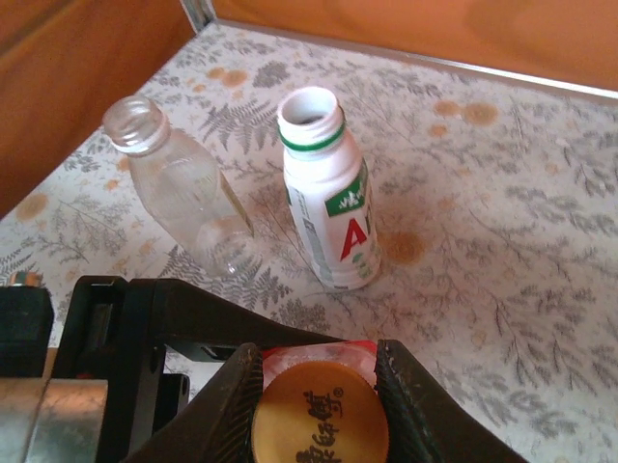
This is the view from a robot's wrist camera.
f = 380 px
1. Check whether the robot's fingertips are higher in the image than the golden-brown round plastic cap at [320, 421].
yes
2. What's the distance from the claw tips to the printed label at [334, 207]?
roughly 16 centimeters
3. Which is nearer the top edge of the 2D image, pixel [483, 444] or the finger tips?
the finger tips
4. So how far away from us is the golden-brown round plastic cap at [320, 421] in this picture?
roughly 8 centimeters
